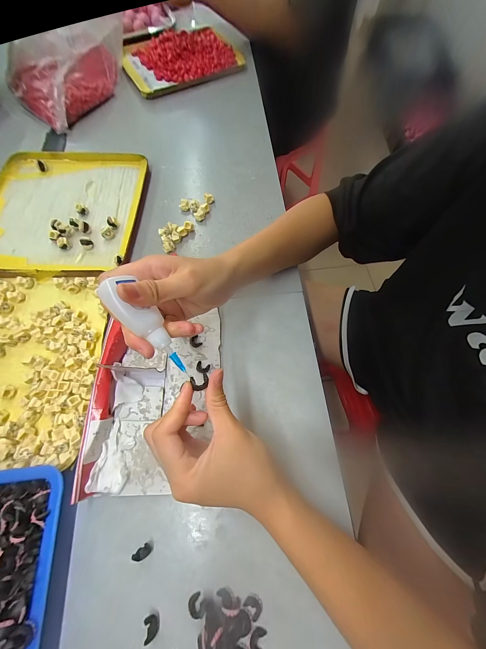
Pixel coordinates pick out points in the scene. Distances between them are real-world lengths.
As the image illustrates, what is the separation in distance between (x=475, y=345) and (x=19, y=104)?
836 mm

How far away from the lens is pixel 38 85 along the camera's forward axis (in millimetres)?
430

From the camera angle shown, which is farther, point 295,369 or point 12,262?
point 12,262

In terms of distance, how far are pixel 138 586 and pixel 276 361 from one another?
0.817 feet

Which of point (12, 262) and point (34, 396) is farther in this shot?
point (12, 262)

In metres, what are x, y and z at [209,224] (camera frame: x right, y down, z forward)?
(-0.053, -0.158, 0.370)

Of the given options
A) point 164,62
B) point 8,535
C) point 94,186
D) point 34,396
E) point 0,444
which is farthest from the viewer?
point 164,62

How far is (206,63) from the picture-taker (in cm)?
50.3

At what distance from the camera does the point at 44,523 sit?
21.2 cm

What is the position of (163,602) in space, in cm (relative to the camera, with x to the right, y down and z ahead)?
(-7.1, 24.7, 20.8)

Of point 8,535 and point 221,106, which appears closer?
point 8,535

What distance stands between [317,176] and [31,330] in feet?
4.15

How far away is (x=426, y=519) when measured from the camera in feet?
1.35

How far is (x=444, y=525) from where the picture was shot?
40.0 centimetres

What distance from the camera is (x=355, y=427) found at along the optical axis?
54.4 cm

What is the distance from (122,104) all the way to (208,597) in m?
0.80

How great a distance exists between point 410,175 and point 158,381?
345 mm

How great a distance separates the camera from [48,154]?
405 mm

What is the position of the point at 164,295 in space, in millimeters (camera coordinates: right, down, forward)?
(-64, -24, 191)

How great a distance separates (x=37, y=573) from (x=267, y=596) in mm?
199

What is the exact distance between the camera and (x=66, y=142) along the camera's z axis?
0.45 m

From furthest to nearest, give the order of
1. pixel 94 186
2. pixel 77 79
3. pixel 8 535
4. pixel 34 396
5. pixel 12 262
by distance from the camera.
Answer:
pixel 77 79 → pixel 94 186 → pixel 12 262 → pixel 34 396 → pixel 8 535

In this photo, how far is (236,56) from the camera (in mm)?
498
